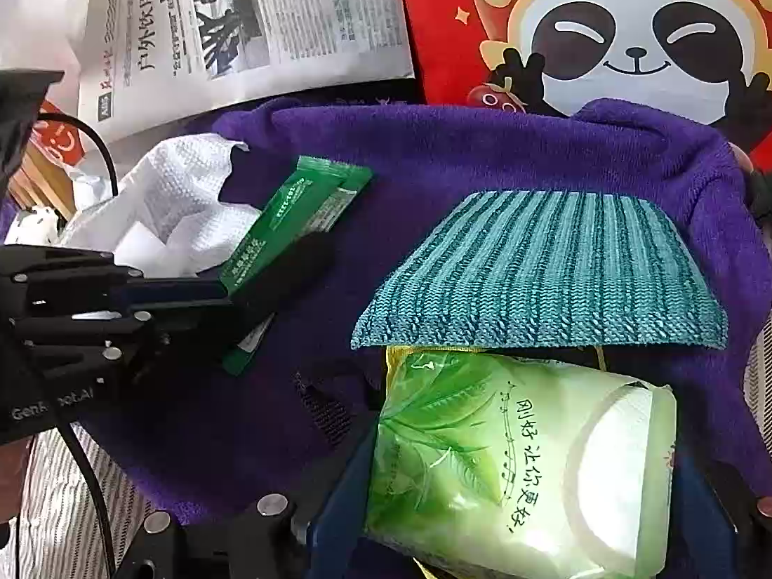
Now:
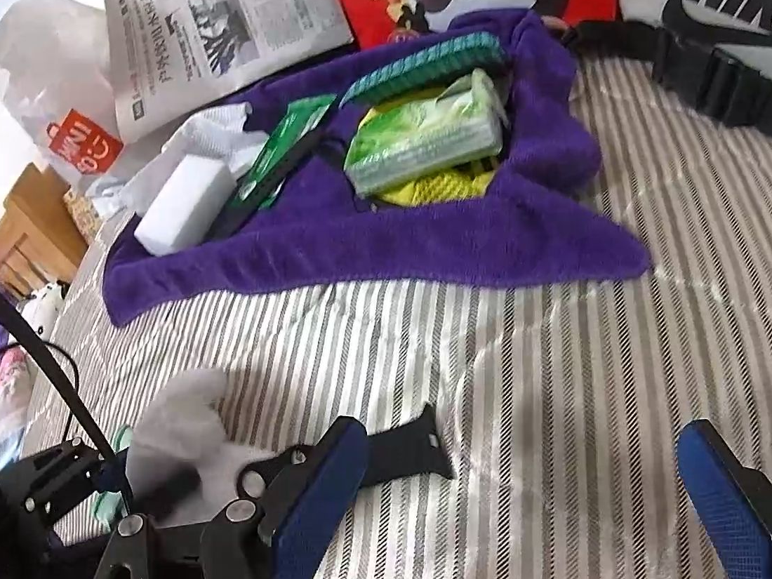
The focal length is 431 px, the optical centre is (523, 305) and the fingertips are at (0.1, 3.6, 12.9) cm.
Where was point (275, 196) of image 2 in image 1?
[252, 349]
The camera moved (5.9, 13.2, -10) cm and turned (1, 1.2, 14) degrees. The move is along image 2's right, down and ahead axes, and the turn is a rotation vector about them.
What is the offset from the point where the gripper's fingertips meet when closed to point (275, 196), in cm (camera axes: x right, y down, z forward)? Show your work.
Same point in image 1: (252, 349)
Lens distortion: too large to triangulate
Estimated depth ≈ 26.0 cm
Right of the camera ≈ -17.4 cm
Down from the camera ≈ -7.7 cm
From the fingertips = (right, down, depth) − fingertips = (-17.4, -7.7, 26.0) − (0.1, 3.6, 12.9) = (-17.5, -11.3, 13.1) cm
Between the fingers? no
